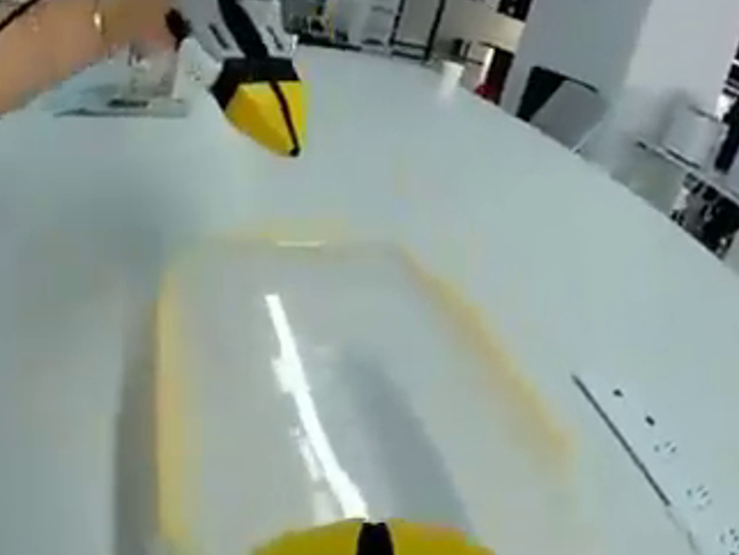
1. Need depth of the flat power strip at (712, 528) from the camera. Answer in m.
0.231 m
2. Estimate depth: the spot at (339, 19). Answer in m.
5.600 m
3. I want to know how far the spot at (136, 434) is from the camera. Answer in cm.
21.4 cm
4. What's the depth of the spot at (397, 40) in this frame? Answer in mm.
5929 mm
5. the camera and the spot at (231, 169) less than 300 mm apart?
no
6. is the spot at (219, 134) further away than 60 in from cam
no
